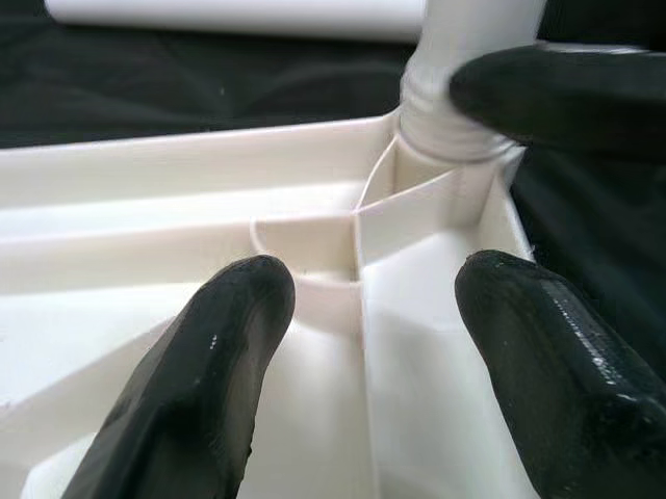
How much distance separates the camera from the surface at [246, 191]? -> approximately 18.9 centimetres
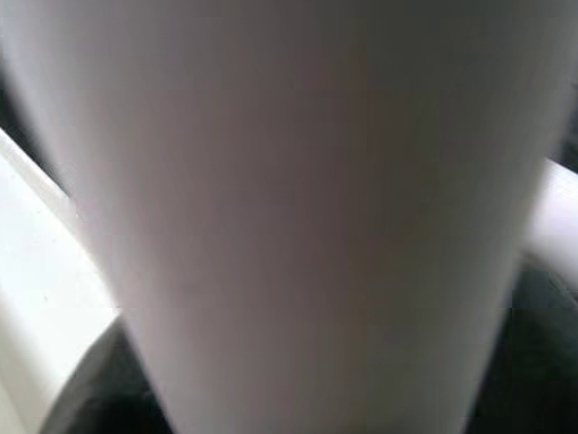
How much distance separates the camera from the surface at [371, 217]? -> approximately 5.0 centimetres
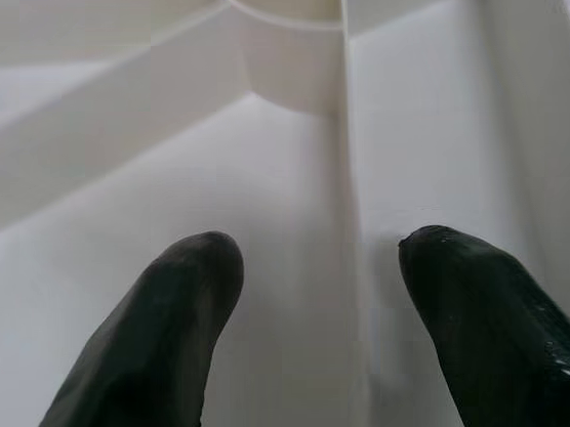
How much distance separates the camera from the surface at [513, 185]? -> approximately 11.9 centimetres
